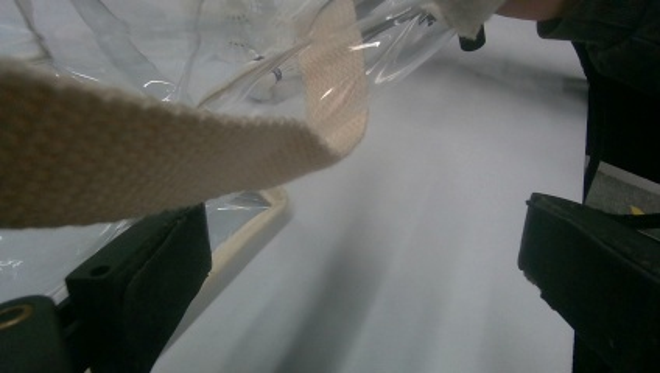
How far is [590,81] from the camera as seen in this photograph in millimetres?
378

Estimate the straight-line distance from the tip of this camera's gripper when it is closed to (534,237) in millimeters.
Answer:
51

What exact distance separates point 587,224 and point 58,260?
18.4 centimetres

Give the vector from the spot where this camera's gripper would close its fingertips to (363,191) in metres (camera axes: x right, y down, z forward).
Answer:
(0.010, -0.004, 0.086)

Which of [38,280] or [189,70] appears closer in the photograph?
[38,280]

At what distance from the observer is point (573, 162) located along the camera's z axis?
0.857 ft

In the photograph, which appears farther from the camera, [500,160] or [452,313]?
[500,160]

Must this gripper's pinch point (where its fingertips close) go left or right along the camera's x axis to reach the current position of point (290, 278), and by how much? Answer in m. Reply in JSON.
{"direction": "left", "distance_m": 0.028}

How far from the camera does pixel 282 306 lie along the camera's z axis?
0.473 feet

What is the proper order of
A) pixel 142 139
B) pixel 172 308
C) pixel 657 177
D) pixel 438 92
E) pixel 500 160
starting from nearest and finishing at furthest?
pixel 142 139, pixel 172 308, pixel 500 160, pixel 438 92, pixel 657 177

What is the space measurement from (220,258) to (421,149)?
0.16 m

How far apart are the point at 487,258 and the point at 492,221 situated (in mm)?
30

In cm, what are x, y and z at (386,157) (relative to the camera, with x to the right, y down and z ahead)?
(3.7, -1.9, 22.5)

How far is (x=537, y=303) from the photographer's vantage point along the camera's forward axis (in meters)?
0.17

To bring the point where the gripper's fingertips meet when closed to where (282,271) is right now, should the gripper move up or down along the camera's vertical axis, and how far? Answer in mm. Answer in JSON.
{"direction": "down", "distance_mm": 32}

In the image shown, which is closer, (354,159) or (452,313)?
(452,313)

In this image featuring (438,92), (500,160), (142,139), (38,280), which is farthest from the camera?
(438,92)

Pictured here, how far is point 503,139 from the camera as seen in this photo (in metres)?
0.27

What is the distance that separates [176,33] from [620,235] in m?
0.34

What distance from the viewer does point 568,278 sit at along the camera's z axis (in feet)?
0.25

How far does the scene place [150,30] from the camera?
29.8 centimetres

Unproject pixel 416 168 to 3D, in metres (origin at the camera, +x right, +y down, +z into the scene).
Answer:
(0.057, -0.012, 0.223)

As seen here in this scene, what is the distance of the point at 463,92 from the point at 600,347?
0.901 feet

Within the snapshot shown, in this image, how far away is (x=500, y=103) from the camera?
305 mm

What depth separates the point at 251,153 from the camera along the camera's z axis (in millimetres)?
59

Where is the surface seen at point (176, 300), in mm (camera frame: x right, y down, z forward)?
(-33, 25, 72)

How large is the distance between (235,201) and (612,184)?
1.81 meters
